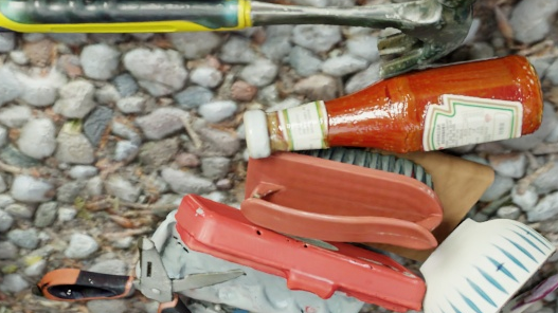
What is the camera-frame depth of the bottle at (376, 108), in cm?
68.9
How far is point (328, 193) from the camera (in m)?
0.681
